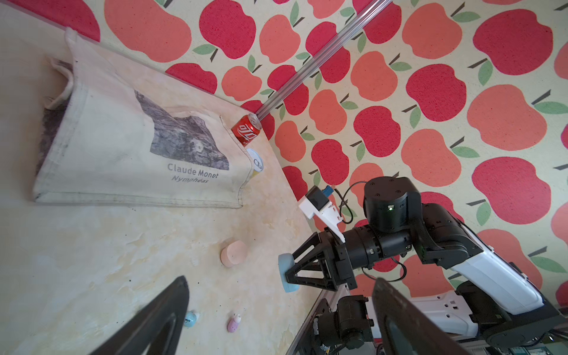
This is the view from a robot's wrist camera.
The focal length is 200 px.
sideways move to the light blue charging case at column 285, row 263 (millimeters; positive means left): -9
remaining stroke from fingertips to the light blue charging case at column 285, row 263 (millimeters): 163
